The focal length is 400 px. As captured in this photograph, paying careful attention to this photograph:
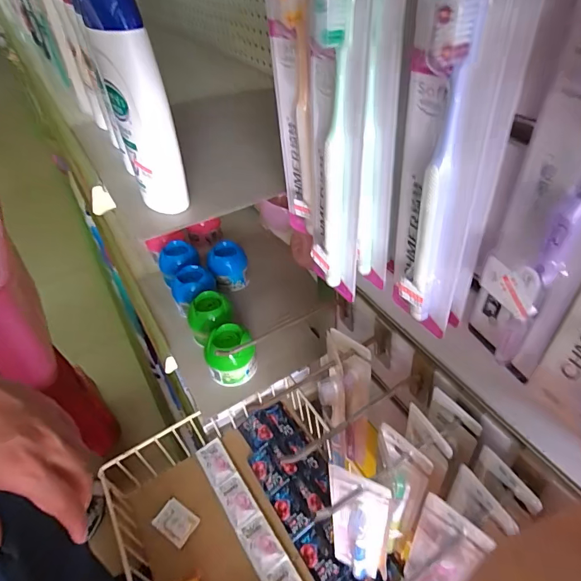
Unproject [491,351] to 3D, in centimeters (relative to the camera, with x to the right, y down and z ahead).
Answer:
(13.2, 3.9, 25.4)

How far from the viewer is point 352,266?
0.974 feet

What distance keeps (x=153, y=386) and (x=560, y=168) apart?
136.1 centimetres

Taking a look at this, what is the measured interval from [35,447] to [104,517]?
1062 mm

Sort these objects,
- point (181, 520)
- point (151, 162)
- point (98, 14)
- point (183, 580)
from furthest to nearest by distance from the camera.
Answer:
point (181, 520) > point (183, 580) > point (151, 162) > point (98, 14)

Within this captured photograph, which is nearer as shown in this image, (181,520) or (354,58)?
(354,58)

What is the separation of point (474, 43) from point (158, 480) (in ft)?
2.582

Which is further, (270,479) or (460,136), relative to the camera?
(270,479)

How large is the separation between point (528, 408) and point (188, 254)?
1.819 ft

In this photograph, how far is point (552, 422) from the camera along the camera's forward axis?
0.237 meters

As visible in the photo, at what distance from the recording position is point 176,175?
1.136 feet

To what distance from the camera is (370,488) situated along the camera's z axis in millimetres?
287

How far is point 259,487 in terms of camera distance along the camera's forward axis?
2.315 feet

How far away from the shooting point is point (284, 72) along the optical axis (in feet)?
0.941

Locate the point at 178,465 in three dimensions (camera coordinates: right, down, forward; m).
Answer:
(-0.197, 0.312, 0.756)

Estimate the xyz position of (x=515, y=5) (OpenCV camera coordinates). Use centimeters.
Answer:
(8.8, -11.1, 14.5)

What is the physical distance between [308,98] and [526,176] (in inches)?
5.66

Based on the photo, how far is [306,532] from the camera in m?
0.648

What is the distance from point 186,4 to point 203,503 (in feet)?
3.309

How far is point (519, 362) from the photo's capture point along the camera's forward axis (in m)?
0.233

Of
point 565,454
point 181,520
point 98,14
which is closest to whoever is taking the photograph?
point 565,454

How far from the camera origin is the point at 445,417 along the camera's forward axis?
33.6cm

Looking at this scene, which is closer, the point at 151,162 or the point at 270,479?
the point at 151,162
